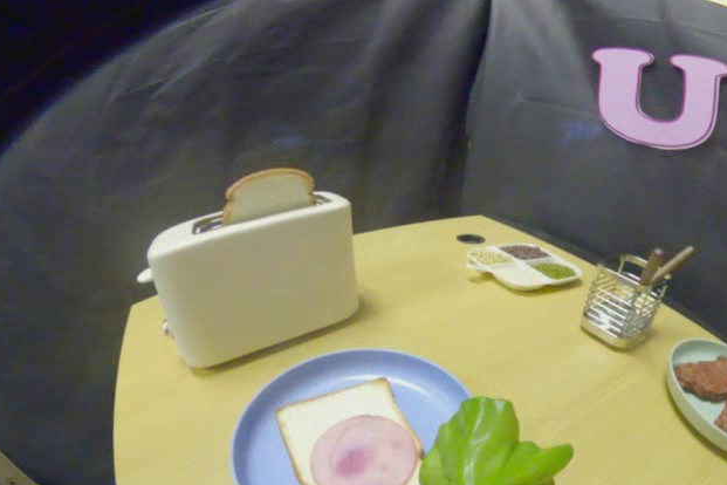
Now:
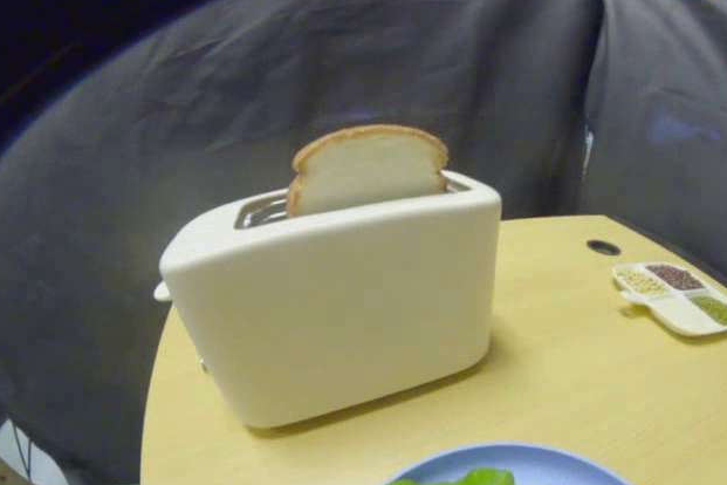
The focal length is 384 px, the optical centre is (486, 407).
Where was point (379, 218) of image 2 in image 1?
[274, 222]
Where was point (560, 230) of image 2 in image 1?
[438, 229]
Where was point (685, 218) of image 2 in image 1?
[545, 206]
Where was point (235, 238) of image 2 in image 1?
[192, 238]
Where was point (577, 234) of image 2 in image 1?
[452, 231]
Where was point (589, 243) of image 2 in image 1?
[460, 236]
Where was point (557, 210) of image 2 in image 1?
[443, 214]
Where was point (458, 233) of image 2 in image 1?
[323, 229]
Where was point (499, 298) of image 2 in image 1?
[369, 275]
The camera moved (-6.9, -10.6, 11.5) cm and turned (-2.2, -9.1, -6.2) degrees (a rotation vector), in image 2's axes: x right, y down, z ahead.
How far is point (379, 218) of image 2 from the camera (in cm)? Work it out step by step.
In image 1: (274, 222)
Lens distortion: too large to triangulate
Depth by eye ≈ 16.8 cm
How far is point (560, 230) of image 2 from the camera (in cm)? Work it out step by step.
In image 1: (438, 229)
Lens distortion: too large to triangulate
Depth by eye ≈ 55.9 cm
